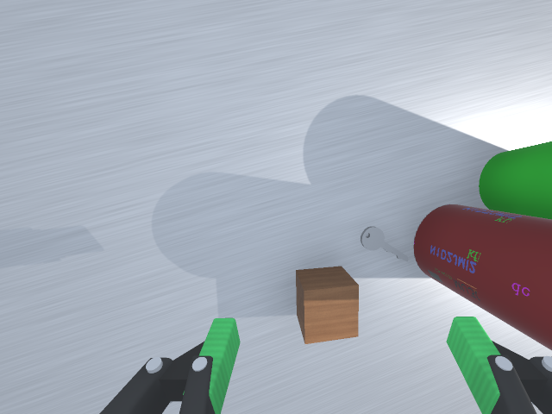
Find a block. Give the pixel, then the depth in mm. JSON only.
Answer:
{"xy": [327, 304], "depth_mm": 170}

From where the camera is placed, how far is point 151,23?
178 millimetres

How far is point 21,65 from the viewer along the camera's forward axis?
0.584 ft

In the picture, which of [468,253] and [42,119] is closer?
[468,253]

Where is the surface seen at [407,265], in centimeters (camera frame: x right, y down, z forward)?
(11.3, 4.9, 21.0)

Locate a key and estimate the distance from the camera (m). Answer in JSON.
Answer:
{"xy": [378, 241], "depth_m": 0.202}

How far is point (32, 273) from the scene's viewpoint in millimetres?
194

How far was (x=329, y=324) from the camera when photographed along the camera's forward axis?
17.2 centimetres

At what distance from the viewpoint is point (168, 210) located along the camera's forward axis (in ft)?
0.634

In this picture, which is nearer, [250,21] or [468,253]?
[468,253]

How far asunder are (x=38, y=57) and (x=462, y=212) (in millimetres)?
288

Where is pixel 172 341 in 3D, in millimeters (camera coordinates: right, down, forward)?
(-72, 98, 206)

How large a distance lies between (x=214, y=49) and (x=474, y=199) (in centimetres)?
23.4

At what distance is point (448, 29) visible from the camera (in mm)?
187

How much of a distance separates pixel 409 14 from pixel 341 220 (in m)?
0.162

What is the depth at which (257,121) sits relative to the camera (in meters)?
0.189

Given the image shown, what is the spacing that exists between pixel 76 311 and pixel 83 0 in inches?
7.72

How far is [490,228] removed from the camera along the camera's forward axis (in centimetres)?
14.2
